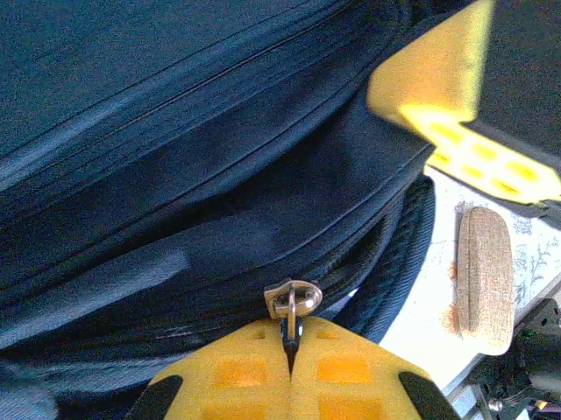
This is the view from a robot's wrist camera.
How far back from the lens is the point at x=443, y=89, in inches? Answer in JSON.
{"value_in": 3.7}
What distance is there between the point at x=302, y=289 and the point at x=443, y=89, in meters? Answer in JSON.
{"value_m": 0.066}
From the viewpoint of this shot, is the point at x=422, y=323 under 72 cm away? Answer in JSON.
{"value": true}
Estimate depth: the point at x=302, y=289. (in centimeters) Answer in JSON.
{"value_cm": 8.4}
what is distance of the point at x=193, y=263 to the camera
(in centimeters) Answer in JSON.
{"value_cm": 8.7}
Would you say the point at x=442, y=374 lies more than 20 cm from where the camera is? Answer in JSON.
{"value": true}
